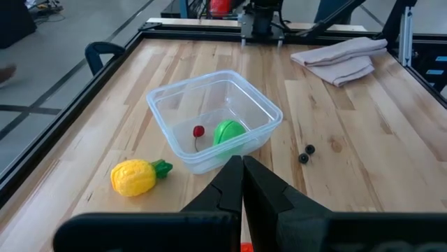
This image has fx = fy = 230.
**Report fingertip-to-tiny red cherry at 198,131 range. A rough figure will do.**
28 centimetres

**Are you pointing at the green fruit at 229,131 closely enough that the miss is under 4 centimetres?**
no

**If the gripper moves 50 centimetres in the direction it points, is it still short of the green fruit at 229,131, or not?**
no

